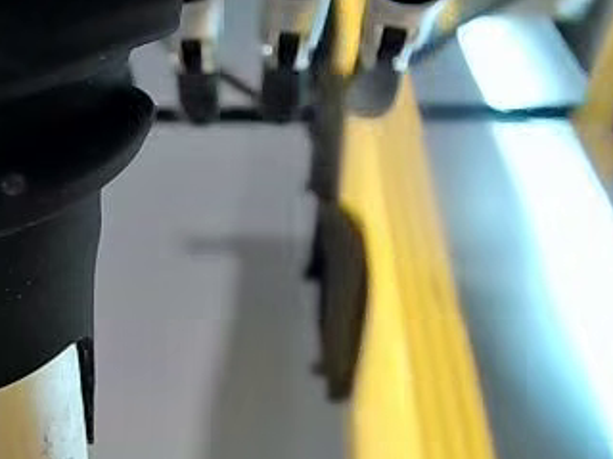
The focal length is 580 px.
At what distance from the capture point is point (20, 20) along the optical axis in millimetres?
46

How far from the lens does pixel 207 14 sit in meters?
0.126

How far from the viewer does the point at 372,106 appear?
18.0 centimetres

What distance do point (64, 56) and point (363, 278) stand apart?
64.1cm

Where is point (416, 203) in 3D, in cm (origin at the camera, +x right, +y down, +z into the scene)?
(10.4, -2.6, 58.9)

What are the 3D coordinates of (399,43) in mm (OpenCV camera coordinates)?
(23, -48, 152)

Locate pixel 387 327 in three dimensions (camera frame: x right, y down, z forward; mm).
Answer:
(71, 89, 555)

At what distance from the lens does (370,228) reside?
0.633 m

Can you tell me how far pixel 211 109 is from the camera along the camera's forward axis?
16.4 cm

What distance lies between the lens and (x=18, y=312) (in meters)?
0.060

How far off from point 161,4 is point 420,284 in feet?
1.607

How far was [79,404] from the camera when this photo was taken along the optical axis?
2.91 inches

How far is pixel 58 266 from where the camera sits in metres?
0.062

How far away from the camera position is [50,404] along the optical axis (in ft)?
0.223
